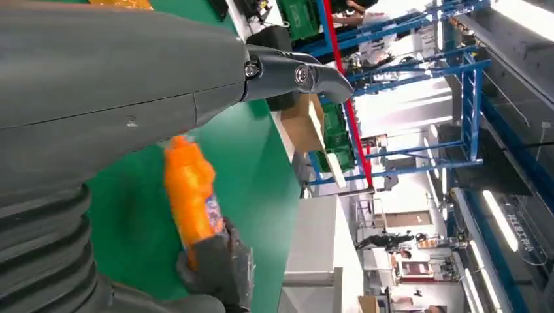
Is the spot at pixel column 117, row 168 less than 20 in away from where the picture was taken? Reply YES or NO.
YES

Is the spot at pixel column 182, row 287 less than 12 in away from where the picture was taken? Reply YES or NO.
NO

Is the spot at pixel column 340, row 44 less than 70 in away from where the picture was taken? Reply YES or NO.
NO

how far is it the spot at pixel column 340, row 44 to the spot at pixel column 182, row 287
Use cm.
approx. 232 cm

